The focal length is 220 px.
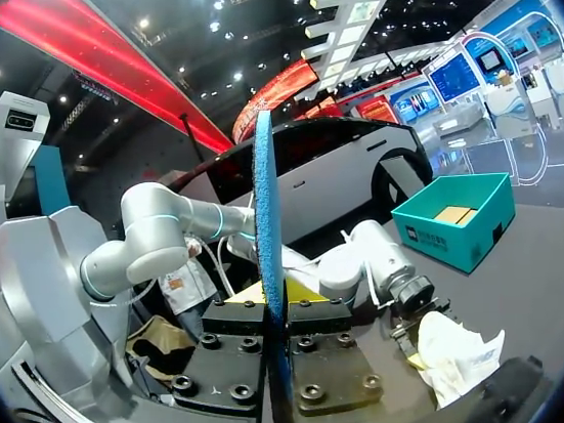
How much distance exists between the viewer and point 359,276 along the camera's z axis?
44.2 centimetres

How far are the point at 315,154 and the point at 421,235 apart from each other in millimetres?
2273

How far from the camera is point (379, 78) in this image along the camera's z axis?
6.575 metres

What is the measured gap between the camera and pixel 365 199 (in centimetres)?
272.4

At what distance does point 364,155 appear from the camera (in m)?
2.620

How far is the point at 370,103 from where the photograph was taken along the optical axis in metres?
6.213

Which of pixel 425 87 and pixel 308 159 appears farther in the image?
pixel 425 87

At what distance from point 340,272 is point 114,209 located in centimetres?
711.9

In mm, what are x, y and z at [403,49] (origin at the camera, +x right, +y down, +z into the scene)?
(4735, -6084, 5584)

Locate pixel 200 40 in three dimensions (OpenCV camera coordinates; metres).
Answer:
(-2.026, -4.231, 3.875)

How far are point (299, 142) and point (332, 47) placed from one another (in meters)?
5.567

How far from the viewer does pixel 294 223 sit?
8.873ft

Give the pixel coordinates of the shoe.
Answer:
(456,349)

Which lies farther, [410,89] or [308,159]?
[410,89]

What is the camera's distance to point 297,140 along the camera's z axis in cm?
267.8

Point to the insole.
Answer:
[263, 221]

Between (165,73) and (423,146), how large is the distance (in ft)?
20.244

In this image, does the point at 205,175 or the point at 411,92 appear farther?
the point at 411,92

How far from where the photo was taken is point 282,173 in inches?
104.39
